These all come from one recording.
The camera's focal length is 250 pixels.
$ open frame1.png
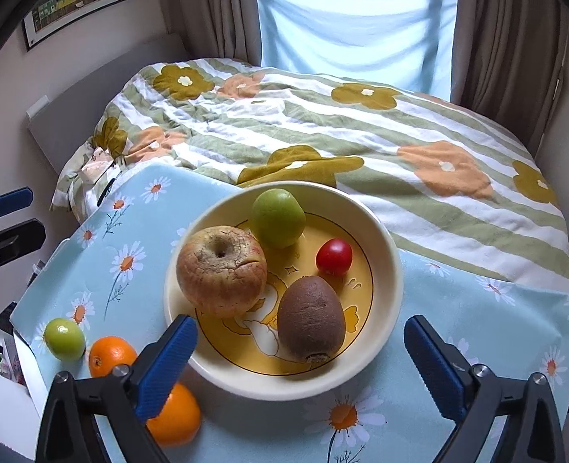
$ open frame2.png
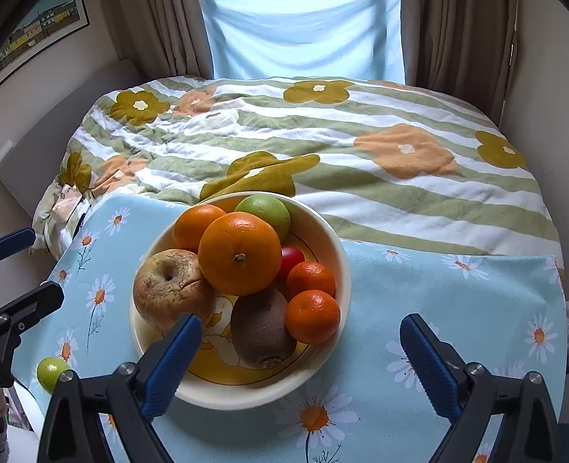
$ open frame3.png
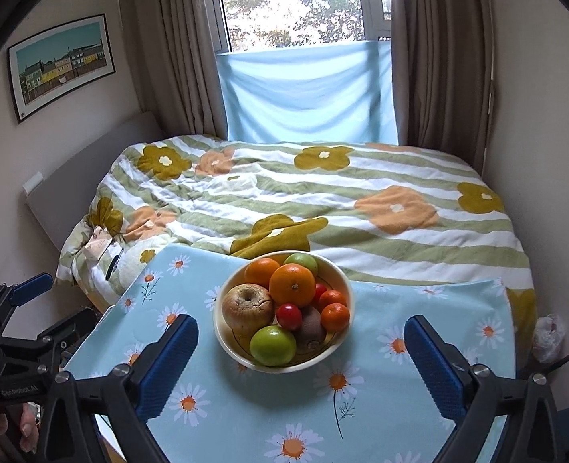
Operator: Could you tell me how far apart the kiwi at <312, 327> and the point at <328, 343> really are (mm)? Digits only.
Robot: 39
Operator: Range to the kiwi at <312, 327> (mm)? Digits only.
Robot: 284
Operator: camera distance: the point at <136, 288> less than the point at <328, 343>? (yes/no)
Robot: No
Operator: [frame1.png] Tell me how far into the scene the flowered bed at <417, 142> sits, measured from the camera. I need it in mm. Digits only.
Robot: 629
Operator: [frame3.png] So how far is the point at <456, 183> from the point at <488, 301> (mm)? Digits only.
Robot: 739
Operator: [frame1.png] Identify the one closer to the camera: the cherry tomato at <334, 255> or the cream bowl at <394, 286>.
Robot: cream bowl
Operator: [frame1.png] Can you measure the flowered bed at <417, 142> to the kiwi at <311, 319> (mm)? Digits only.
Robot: 692
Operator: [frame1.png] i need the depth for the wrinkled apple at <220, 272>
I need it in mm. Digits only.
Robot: 158
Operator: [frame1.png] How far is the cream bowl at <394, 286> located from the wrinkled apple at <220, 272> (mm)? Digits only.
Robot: 127
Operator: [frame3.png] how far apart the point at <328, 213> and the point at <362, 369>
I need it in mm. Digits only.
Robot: 596
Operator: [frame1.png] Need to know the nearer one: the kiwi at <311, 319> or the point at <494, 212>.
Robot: kiwi at <311, 319>
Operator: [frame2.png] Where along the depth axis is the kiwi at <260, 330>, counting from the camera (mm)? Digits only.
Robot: 156
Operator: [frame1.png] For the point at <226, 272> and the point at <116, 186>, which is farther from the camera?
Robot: point at <116, 186>
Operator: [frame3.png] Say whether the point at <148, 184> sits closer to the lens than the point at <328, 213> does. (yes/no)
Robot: No
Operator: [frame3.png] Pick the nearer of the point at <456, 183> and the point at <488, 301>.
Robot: point at <488, 301>
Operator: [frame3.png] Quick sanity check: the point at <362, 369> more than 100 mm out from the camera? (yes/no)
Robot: Yes
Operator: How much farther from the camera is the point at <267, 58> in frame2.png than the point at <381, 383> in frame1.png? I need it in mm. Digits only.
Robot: 1024
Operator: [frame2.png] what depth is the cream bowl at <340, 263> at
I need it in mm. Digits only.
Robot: 186
